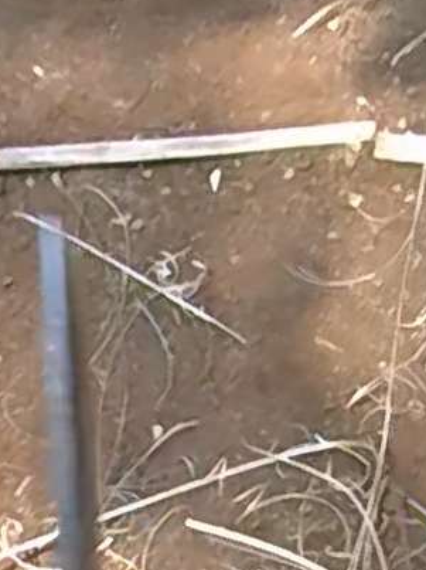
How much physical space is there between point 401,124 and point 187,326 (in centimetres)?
28.5

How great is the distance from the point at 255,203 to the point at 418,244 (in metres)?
0.16

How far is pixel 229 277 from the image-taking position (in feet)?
2.96

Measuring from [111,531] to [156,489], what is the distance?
0.05 meters

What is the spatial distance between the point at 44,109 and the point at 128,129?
92 millimetres

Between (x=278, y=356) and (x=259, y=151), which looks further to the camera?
(x=259, y=151)

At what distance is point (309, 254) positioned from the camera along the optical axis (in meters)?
0.91

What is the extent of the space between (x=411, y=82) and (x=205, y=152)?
0.676ft

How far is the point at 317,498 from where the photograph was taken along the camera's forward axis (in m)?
0.79

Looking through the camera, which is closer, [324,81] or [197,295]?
[197,295]

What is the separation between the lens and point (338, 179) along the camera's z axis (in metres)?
0.94

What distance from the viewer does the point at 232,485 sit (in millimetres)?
792

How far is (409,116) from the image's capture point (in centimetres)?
96.1

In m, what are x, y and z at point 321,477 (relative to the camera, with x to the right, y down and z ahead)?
(0.088, 0.155, 0.795)

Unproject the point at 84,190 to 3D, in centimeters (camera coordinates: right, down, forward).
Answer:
(-12.2, -8.7, 98.3)

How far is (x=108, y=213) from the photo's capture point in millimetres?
965

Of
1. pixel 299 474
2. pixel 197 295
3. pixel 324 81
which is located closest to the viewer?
pixel 299 474

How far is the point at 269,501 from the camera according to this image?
786 millimetres

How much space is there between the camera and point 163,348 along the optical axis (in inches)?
34.17

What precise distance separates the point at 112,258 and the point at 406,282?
26.6 cm

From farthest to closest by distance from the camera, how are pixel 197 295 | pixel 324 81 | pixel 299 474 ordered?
pixel 324 81
pixel 197 295
pixel 299 474

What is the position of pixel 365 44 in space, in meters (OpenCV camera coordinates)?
(0.152, -0.233, 1.024)
